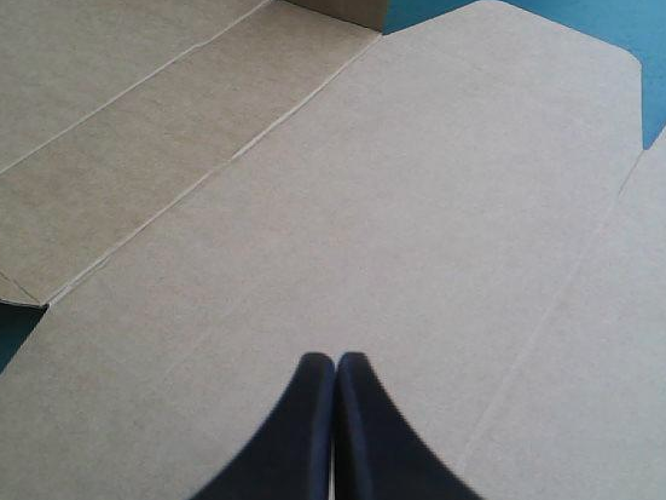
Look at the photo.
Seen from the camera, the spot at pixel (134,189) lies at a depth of 12.9 inches.
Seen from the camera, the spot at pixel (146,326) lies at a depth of 10.9 inches.
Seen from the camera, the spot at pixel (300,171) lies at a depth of 13.4 inches.
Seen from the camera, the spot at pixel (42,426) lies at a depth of 9.7 inches.
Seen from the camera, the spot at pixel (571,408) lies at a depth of 10.1 inches.
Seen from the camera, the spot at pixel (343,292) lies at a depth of 11.4 inches.
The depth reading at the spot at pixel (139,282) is 11.5 inches.
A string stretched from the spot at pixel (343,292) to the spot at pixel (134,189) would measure 5.2 inches.
